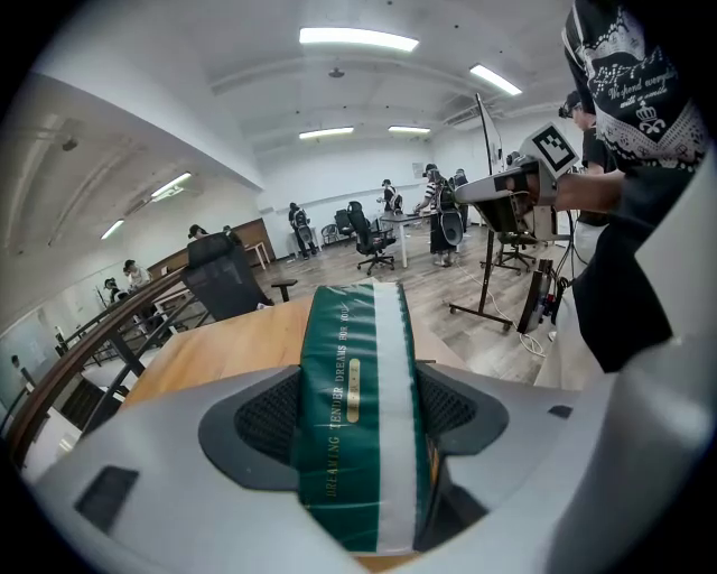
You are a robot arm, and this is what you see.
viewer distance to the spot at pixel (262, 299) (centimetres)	126
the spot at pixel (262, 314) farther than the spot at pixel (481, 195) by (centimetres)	41
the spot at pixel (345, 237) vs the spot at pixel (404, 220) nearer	spot at pixel (404, 220)
